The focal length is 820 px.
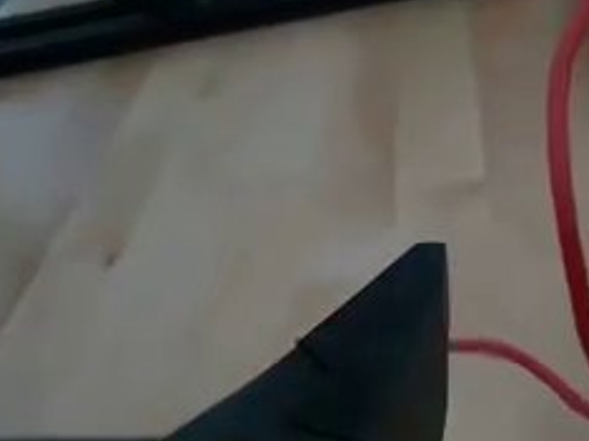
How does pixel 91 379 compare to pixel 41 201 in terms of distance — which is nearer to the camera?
pixel 91 379

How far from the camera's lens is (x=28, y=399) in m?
0.343

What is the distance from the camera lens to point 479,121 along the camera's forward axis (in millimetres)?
403

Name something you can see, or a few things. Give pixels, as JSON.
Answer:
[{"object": "strand", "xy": [562, 184]}]

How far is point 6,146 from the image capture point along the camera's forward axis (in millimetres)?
535

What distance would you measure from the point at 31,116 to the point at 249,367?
0.309 meters

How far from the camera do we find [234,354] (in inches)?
12.88

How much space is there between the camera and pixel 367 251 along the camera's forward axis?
34.9cm

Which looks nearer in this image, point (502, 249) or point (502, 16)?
point (502, 249)

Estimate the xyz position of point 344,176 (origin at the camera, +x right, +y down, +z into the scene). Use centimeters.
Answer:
(2.5, -2.2, 39.9)

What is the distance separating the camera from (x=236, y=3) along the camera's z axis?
574mm

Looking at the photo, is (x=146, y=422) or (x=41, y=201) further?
(x=41, y=201)

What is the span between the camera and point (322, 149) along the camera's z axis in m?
0.426

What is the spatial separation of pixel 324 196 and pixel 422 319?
310 millimetres

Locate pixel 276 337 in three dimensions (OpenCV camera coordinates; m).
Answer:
(-0.005, 0.044, 0.327)

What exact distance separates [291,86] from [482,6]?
0.137 meters

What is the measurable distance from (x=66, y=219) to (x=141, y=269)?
0.074m

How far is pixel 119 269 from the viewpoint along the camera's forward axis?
394mm
